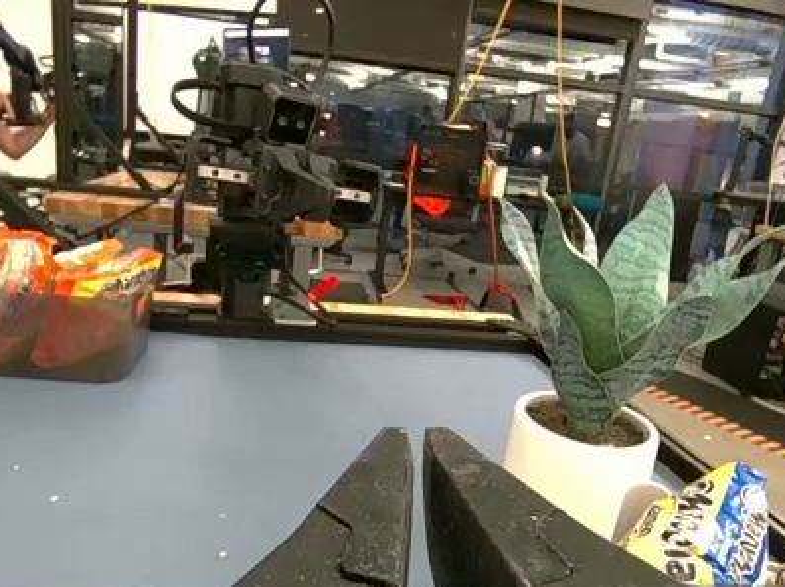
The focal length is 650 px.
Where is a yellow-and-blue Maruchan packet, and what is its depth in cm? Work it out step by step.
Location: (698, 534)
Edge pixels: (637, 524), (768, 524)
Span in the image = 768 - 637 = 131 px
Physical span ≈ 5.7 cm
Depth = focal length · physical span / span in the image = 650 · 5.7 / 131 = 28.3 cm
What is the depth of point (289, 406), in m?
0.589
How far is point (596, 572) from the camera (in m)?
0.061
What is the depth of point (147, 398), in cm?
57.2
